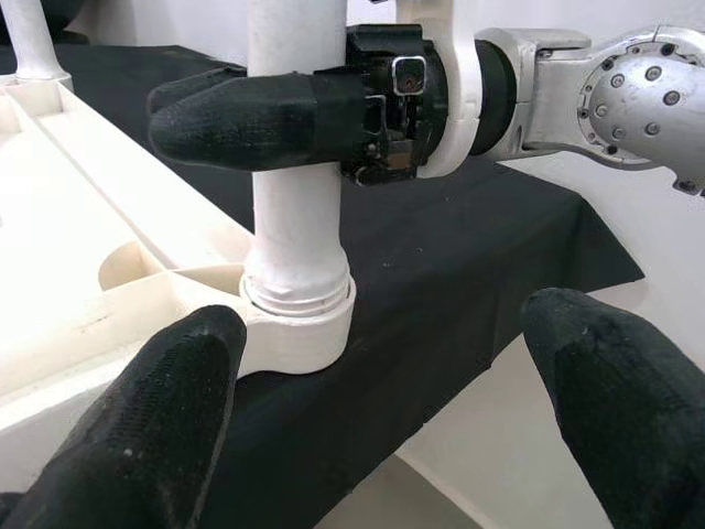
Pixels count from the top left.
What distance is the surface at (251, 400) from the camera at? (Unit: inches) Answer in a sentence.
Relative to the camera, the surface at (251, 400) sits at a depth of 8.5 in.
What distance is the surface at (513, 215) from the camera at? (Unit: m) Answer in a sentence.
Along the camera's viewing axis, the surface at (513, 215) is 0.409 m out.
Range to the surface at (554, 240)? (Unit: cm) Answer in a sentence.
Looking through the camera, the surface at (554, 240) is about 41.5 cm away.
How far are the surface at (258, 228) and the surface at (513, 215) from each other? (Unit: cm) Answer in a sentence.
The surface at (258, 228) and the surface at (513, 215) are 28.0 cm apart.
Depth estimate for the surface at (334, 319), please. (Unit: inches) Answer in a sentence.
The surface at (334, 319) lies at roughly 8.8 in from the camera.
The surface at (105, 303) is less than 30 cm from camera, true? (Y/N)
Y
